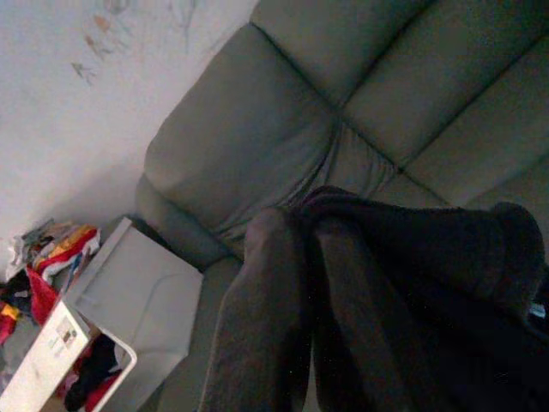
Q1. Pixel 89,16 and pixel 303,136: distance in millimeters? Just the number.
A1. 714

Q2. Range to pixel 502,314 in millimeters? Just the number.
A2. 102

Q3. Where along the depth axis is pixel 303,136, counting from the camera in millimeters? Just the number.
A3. 882

